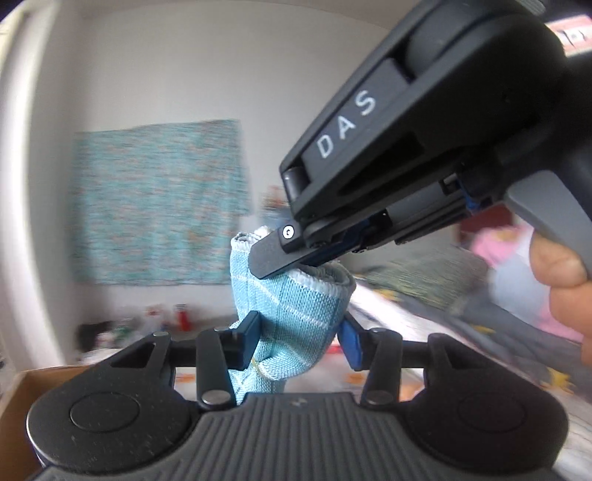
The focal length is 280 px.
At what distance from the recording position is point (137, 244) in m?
1.594

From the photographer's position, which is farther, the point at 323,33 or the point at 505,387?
the point at 323,33

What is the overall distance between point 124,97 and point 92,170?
58.2cm

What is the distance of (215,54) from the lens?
1675 mm

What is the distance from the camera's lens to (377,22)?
2125 millimetres

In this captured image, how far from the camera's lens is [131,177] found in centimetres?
153.7

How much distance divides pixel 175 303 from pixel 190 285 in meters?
0.172

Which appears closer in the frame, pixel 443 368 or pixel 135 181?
pixel 443 368

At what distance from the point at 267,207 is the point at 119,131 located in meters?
1.191

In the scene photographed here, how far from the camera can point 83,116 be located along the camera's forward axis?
1.358 meters

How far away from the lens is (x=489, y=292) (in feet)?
2.039

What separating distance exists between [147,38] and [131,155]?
104.7 centimetres

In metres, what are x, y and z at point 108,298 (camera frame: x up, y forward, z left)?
(-0.338, 1.531, 1.296)

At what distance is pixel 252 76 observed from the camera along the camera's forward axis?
1.798 m

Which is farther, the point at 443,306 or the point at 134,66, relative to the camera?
the point at 134,66

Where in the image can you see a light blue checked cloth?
(292, 307)

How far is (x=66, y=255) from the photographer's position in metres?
1.333

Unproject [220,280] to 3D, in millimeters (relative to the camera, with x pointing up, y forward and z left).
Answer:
(-216, 1851, 545)
